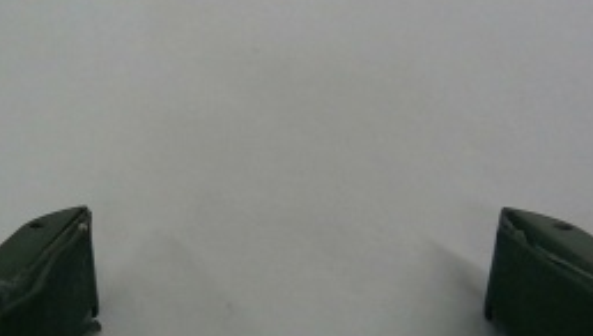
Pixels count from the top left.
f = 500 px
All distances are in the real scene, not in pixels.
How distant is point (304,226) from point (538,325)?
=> Roughly 2.0 inches.
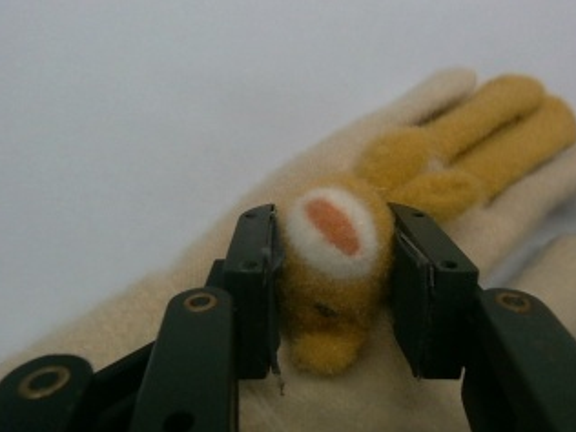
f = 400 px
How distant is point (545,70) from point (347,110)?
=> Roughly 4.0 inches.
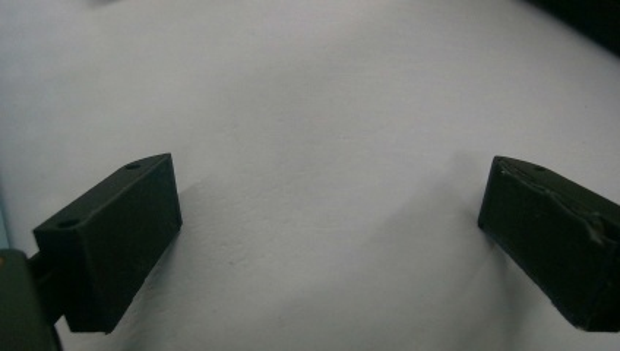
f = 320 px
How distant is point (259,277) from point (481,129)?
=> Roughly 3.7 inches.
